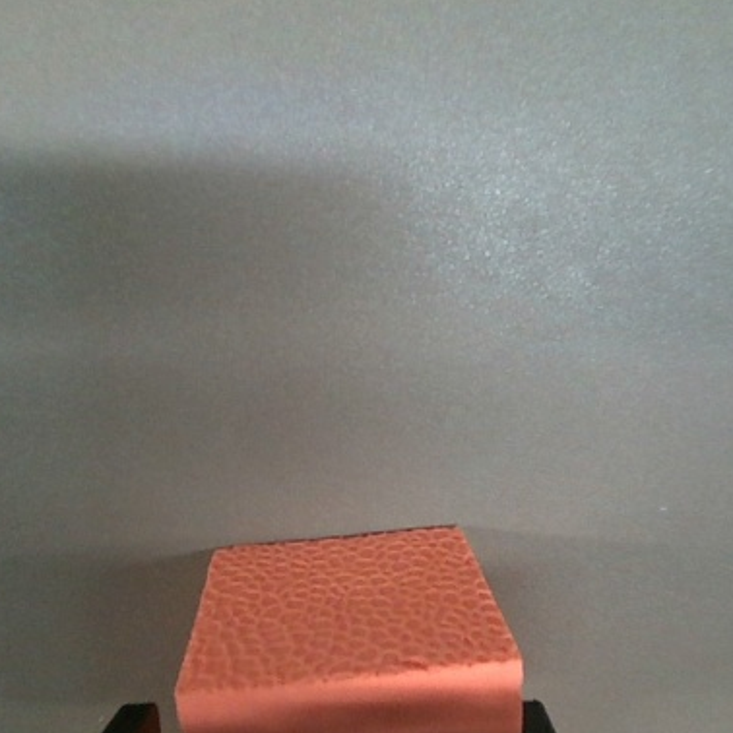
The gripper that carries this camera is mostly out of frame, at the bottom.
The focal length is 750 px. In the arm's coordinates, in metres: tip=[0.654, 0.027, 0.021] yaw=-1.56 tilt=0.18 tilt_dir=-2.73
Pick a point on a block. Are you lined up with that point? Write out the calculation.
Block: pixel (350, 681)
Spot straight below the gripper: (333, 729)
Error right in the picture ≈ 0.003 m
Error up in the picture ≈ 0.029 m
Picture right, in the arm's axes = (cos(yaw), sin(yaw)) = (cos(-1.56), sin(-1.56)) = (0.011, -1.000)
Picture up, in the arm's axes = (-sin(yaw), cos(yaw)) = (1.000, 0.011)
Move = error right · picture right + error up · picture up = 0.003 · (0.011, -1.000) + 0.029 · (1.000, 0.011) = (0.029, -0.003) m
Target = tip + move = (0.654, 0.027) + (0.029, -0.003) = (0.683, 0.024) m
Length of the move = √(0.029² + (-0.003)²) = 0.029 m
Lined up (within 0.02 m)? 0.029 ≥ 0.02, so no
